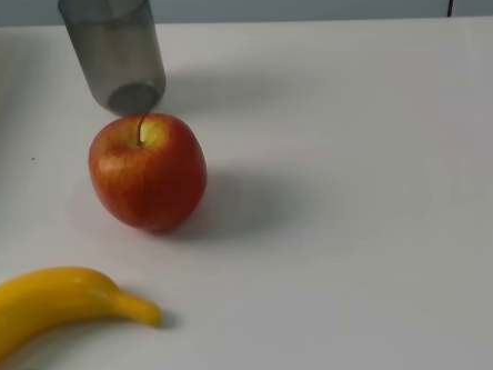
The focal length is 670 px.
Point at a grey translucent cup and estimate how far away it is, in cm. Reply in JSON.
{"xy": [112, 41], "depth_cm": 52.7}
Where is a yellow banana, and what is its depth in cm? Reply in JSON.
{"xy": [23, 315], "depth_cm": 41.3}
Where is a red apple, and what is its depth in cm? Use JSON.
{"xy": [148, 172], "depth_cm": 43.7}
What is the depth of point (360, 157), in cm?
52.1
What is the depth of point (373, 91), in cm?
57.3
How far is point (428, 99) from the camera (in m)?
0.560
